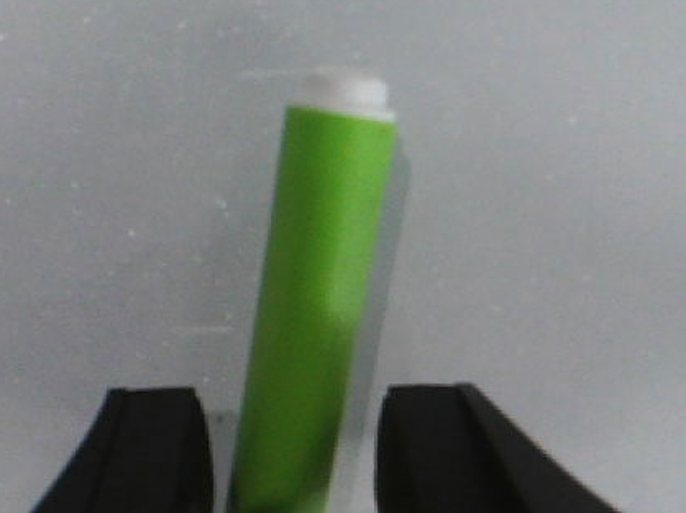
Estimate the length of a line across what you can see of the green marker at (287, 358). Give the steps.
True size ≈ 1.3 cm
Opposite edges: (251, 352), (348, 369)
Size in pixels = √((348 - 251)² + (369 - 352)²) = 98 px
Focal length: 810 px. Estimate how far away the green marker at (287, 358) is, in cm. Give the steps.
Distance = focal length · true size / size in pixels = 810 · 1.3 / 98 = 10.7 cm
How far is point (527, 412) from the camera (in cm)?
12.3
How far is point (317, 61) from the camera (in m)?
0.118
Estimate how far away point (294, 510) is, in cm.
11.0
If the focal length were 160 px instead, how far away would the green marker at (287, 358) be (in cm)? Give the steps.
Distance = focal length · true size / size in pixels = 160 · 1.3 / 98 = 2.1 cm
